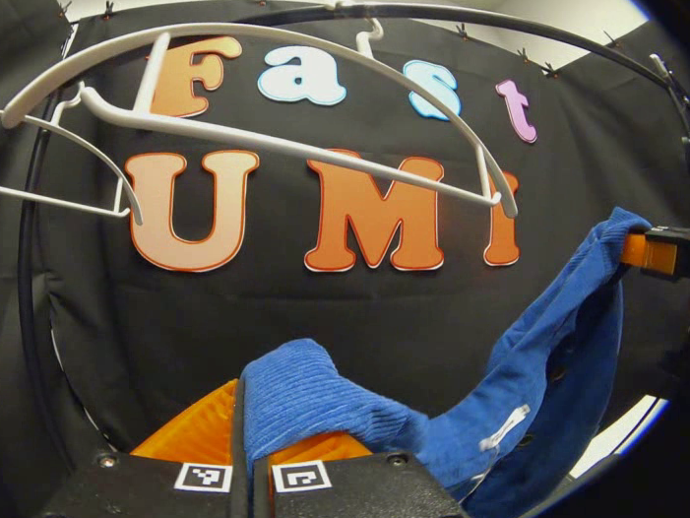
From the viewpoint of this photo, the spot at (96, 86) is 53.9 cm away.
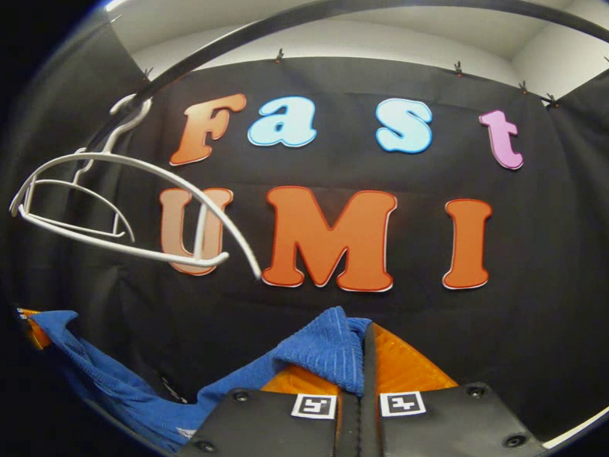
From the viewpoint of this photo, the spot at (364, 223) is 68.2 cm away.
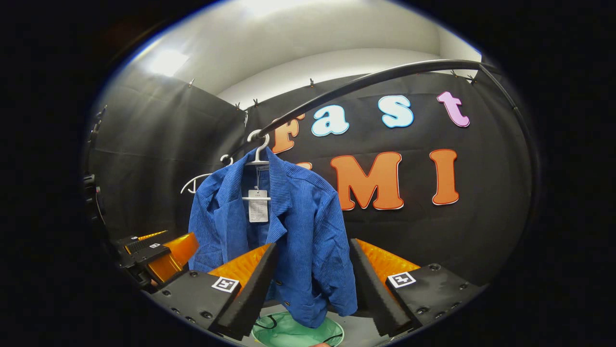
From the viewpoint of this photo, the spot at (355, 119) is 80.0 cm away.
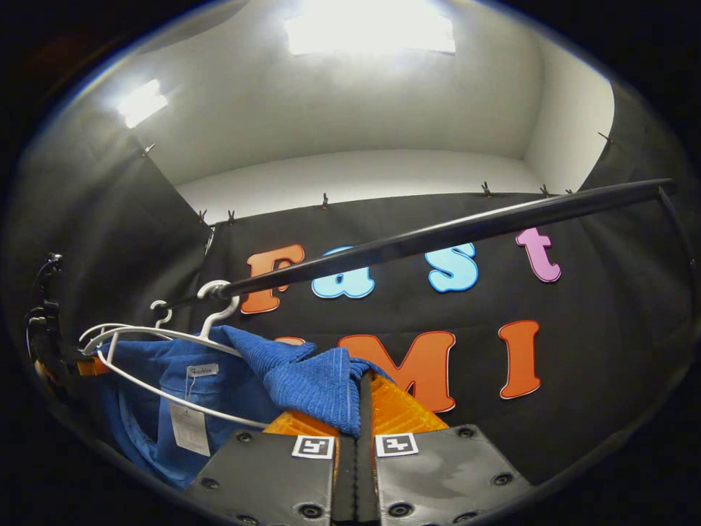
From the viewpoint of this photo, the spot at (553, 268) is 72.6 cm away.
